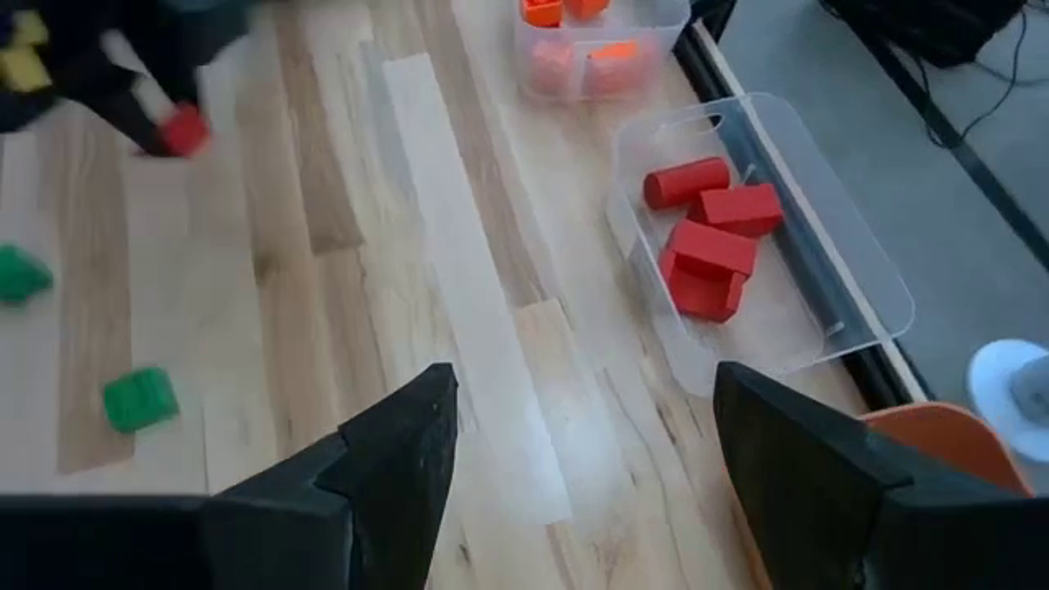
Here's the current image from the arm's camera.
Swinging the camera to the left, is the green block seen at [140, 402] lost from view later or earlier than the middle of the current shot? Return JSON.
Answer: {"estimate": "later"}
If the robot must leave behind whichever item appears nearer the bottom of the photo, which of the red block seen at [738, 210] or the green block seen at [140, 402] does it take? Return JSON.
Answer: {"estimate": "the red block"}
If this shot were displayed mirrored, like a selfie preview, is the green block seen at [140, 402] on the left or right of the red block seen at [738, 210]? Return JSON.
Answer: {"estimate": "right"}
